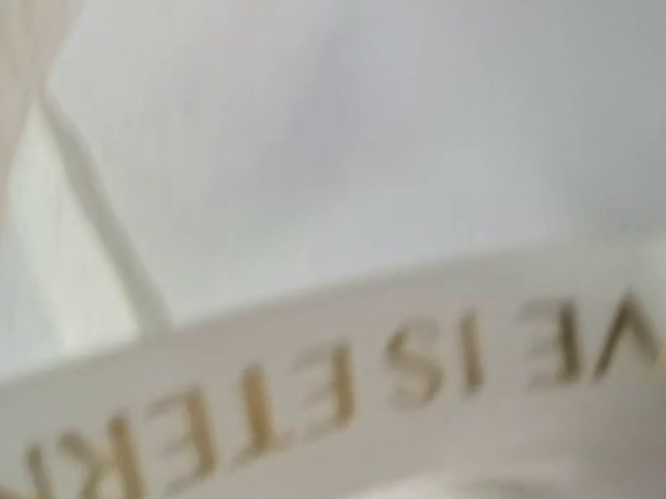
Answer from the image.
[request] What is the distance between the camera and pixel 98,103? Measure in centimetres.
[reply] Approx. 24.0cm.
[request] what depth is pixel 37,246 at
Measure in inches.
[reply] Approx. 10.4in.
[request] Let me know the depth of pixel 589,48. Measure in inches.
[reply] Approx. 5.4in.
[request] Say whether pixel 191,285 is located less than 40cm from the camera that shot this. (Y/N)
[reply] Y.
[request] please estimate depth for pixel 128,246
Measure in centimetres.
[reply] Approx. 22.6cm.
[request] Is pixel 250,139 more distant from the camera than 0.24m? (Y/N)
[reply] N.
